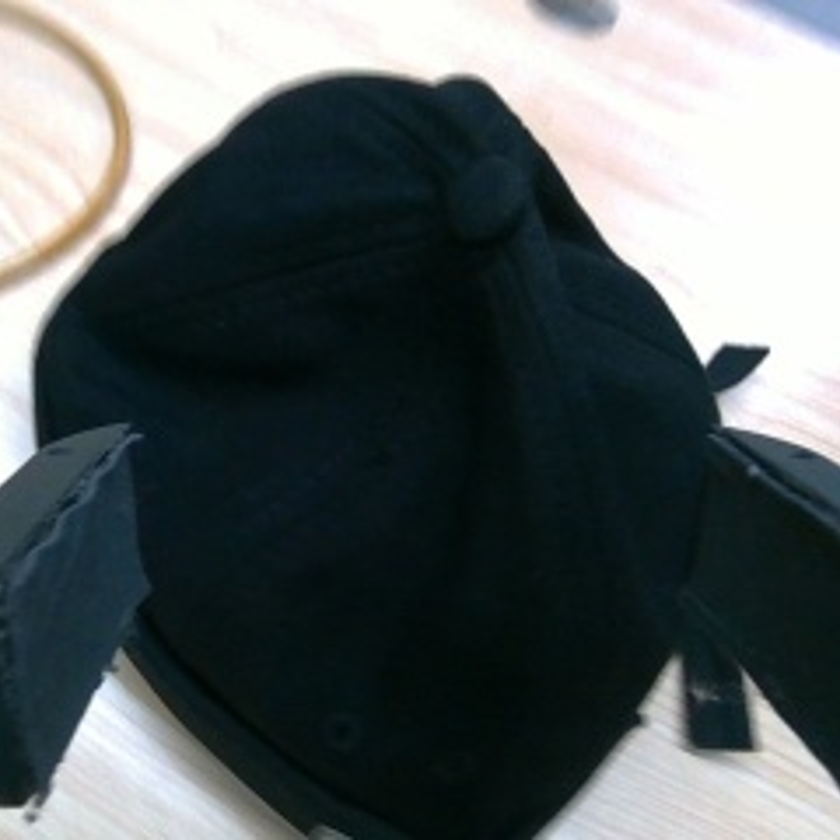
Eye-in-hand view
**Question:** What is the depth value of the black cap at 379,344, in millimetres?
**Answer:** 160 mm.

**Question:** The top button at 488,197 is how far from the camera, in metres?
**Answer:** 0.14 m.

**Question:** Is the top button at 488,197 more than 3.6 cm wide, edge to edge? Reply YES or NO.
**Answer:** NO.

